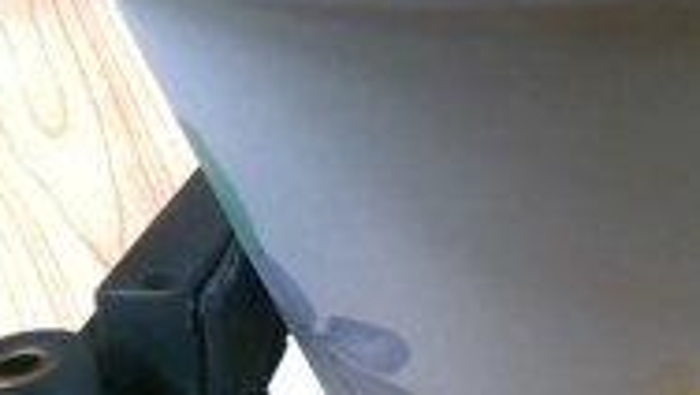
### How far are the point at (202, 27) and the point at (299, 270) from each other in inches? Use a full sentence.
A string stretched from the point at (202, 27) to the point at (299, 270) would measure 0.9 inches.

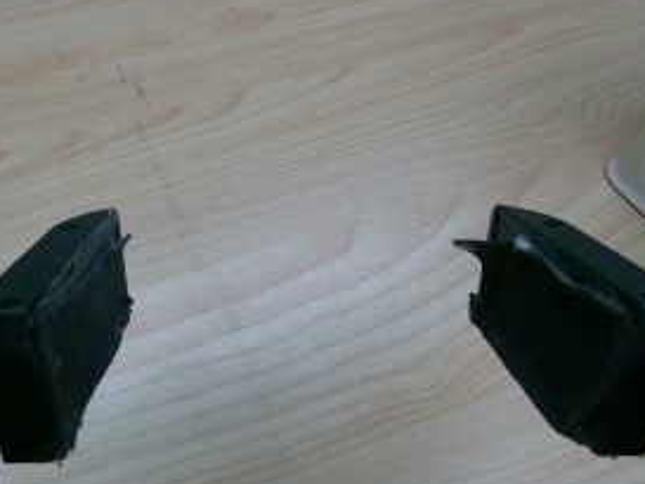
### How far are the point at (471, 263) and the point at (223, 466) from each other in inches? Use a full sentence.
A string stretched from the point at (471, 263) to the point at (223, 466) would measure 5.0 inches.

